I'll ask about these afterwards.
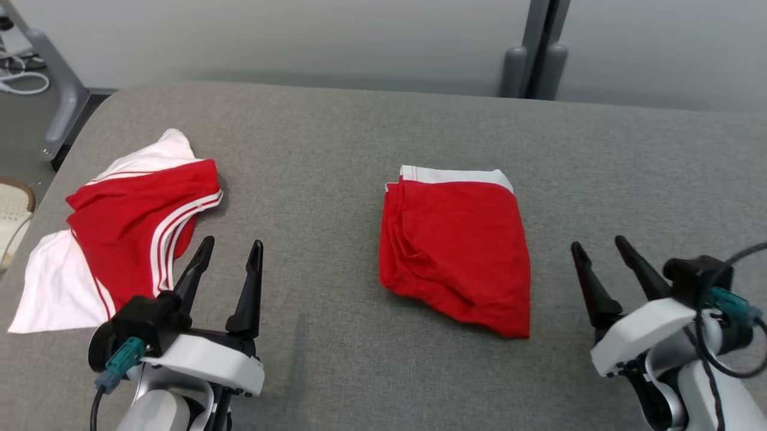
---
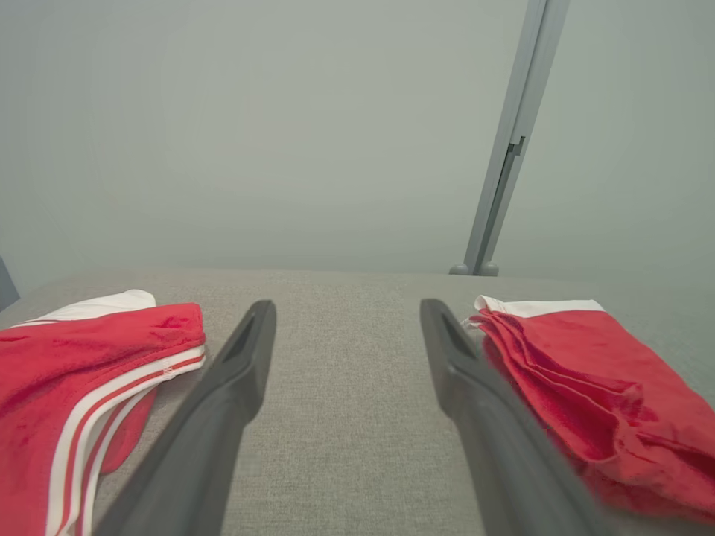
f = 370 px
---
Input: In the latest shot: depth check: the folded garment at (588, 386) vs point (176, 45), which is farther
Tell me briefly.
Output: It's point (176, 45).
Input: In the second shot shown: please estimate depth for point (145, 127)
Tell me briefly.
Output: Somewhere near 61.4 cm.
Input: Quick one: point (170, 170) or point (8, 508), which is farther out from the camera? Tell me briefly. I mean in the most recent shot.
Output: The more distant is point (170, 170).
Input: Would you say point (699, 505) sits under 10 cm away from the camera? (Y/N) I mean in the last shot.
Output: N.
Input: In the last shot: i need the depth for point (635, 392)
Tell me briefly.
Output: Point (635, 392) sits about 18.4 cm away.
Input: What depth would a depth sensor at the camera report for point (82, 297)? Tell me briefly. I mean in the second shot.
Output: That's 37.9 cm.
